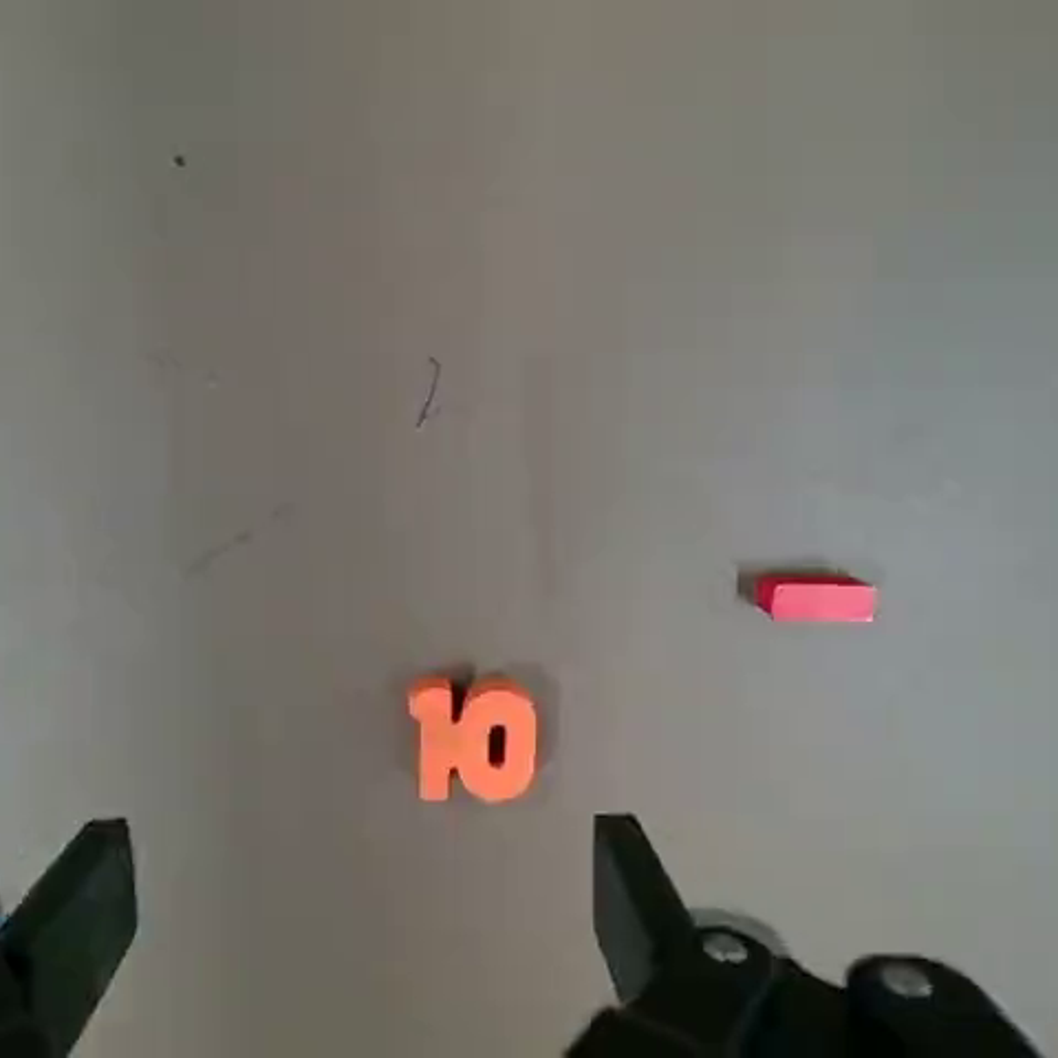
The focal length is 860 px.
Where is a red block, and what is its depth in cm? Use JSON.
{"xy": [818, 600], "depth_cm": 25.7}
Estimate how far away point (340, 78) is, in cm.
24.2
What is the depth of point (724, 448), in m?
0.261
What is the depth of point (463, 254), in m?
0.251
